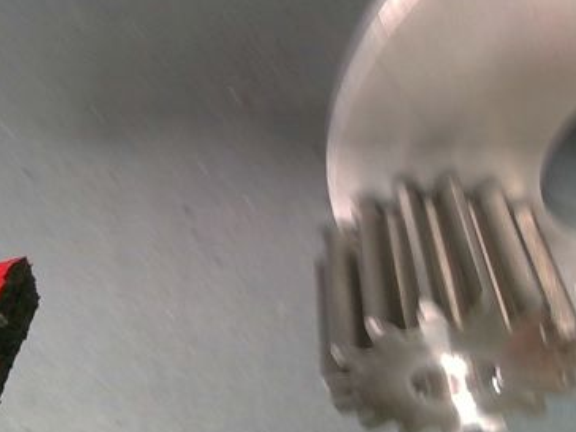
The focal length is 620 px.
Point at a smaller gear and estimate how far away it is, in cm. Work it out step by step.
Position in the image: (451, 325)
Edges: (319, 313), (570, 299)
Apparent span = √((570 − 319)² + (313 − 299)²) = 251 px
Actual span ≈ 4.1 cm
Depth = focal length × actual span ÷ apparent span = 620 × 4.1 ÷ 251 = 10.1 cm
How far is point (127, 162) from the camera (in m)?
0.133
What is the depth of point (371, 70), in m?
0.115
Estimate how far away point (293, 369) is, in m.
0.186
